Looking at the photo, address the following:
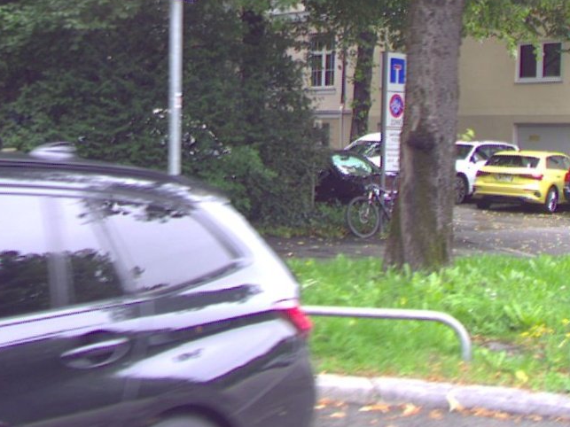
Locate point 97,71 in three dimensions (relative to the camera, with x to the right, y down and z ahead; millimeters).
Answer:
(-2778, -2036, 12768)

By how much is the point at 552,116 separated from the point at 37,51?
2359 cm

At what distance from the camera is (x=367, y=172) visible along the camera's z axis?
48.7 feet

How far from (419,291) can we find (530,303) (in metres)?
0.89

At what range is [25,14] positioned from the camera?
1228cm

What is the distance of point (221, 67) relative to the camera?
1332 cm

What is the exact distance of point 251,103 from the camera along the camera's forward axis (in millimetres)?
13731

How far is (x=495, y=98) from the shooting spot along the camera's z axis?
3410cm

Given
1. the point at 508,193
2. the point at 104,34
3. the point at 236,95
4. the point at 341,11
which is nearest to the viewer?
the point at 104,34

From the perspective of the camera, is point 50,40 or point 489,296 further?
point 50,40

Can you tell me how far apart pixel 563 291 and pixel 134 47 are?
7263 millimetres

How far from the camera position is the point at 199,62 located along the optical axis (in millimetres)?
13420

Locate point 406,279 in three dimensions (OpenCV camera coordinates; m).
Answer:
(0.96, 0.52, 7.76)

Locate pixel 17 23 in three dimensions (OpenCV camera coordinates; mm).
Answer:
(-4022, -2771, 12738)

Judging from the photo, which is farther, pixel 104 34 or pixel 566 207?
pixel 566 207

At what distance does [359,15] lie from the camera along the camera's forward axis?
19172 millimetres

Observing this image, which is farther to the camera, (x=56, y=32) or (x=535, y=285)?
(x=56, y=32)

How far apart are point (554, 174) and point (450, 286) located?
50.1 ft

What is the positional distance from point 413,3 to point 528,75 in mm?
26113

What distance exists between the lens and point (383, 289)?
7474 millimetres

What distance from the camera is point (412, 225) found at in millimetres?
8331

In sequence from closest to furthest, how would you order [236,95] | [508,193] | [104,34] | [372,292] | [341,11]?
[372,292] → [104,34] → [236,95] → [341,11] → [508,193]

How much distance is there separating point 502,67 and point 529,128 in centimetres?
228
